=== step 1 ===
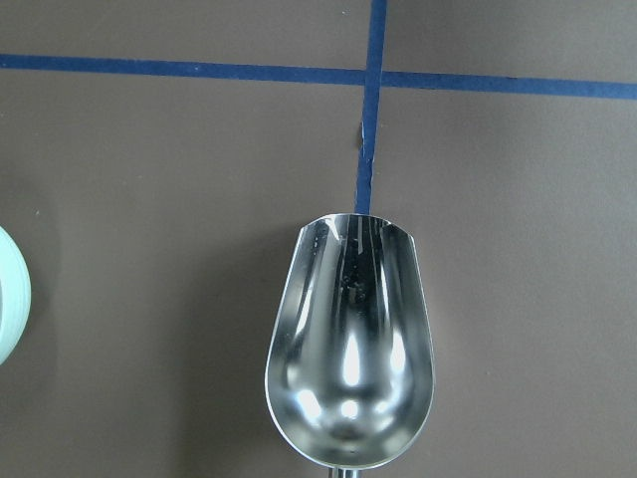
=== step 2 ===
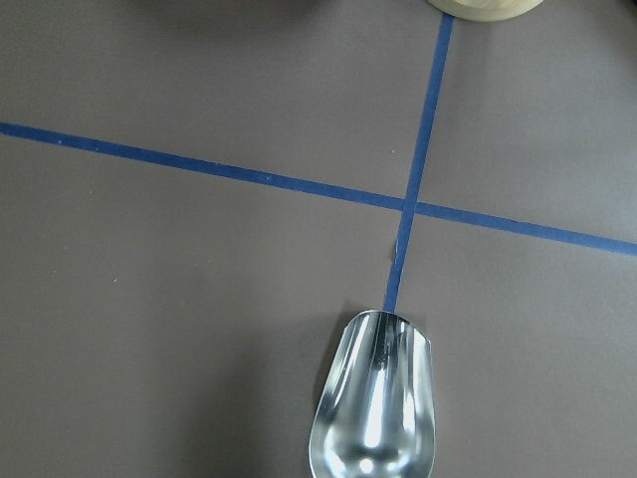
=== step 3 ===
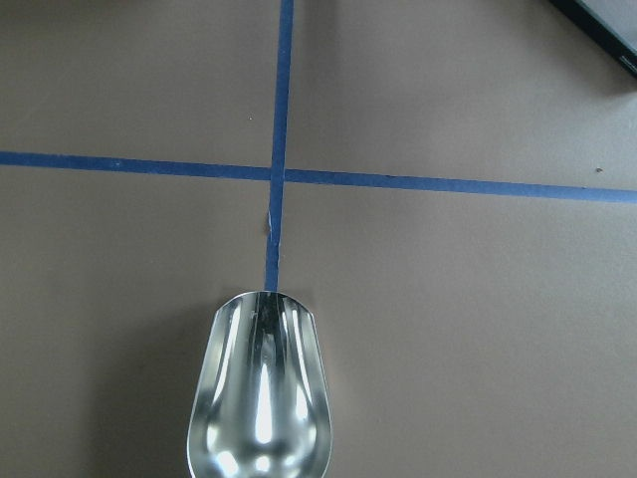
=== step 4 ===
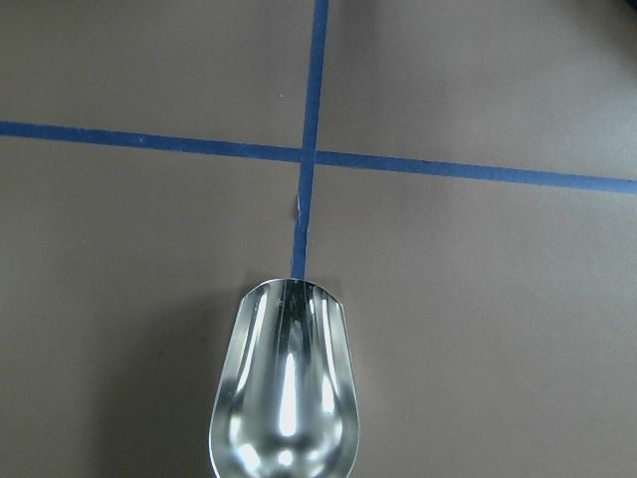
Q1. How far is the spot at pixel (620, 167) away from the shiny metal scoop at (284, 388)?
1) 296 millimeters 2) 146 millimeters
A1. 1) 296 millimeters

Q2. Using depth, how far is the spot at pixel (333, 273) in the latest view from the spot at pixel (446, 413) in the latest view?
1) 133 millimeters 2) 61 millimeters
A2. 1) 133 millimeters

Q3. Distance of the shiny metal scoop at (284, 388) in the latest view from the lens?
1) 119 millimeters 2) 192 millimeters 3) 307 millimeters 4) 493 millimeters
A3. 3) 307 millimeters

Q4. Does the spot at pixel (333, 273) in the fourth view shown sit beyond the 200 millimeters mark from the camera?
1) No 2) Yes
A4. 2) Yes

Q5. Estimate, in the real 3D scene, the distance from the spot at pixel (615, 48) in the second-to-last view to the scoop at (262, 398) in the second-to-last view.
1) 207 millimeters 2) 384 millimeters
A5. 2) 384 millimeters

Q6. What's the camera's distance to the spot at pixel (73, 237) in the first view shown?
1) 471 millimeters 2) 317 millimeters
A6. 2) 317 millimeters

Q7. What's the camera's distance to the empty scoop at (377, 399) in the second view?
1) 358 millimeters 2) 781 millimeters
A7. 1) 358 millimeters

